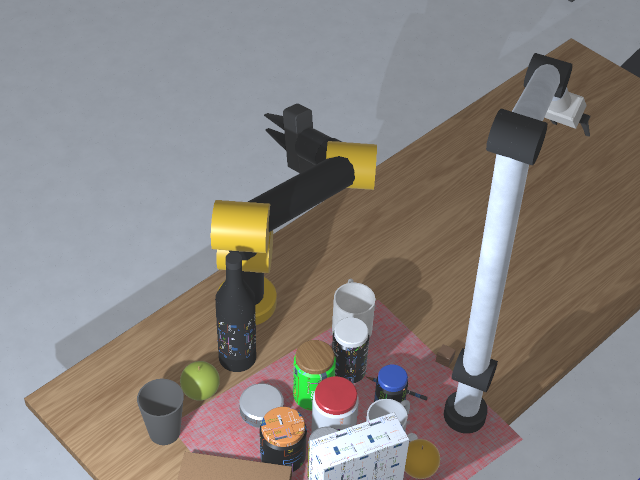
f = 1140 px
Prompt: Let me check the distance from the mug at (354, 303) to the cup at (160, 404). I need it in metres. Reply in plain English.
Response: Roughly 0.46 metres.

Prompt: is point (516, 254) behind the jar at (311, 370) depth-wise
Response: yes

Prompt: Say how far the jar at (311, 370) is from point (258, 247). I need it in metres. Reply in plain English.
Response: Roughly 0.25 metres.

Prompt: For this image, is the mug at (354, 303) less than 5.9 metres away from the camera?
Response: yes

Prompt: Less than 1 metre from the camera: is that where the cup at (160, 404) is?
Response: no

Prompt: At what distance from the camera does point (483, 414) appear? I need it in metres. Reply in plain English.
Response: Roughly 2.18 metres.

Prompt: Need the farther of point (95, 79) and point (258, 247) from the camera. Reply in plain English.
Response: Point (95, 79), it's more distant.

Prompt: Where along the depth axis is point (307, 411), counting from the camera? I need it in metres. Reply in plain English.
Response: Looks like 2.22 metres.

